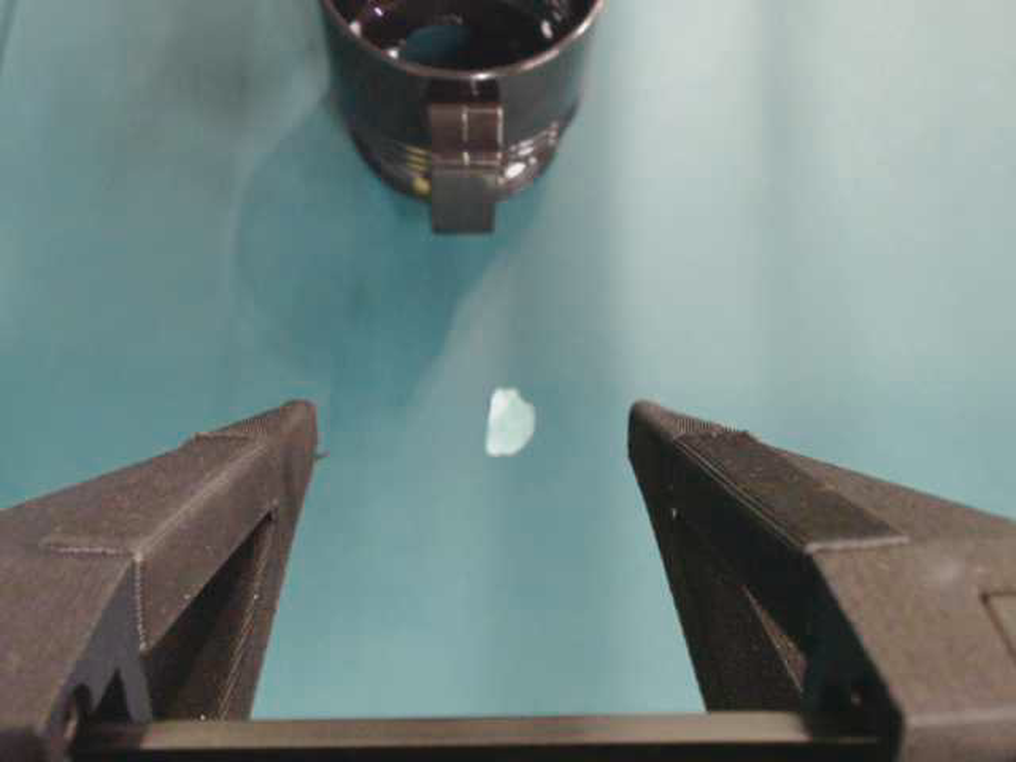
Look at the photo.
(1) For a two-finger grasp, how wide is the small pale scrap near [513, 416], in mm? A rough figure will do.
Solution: 13 millimeters, roughly.
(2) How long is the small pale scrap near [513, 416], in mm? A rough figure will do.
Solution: Approximately 18 millimeters.
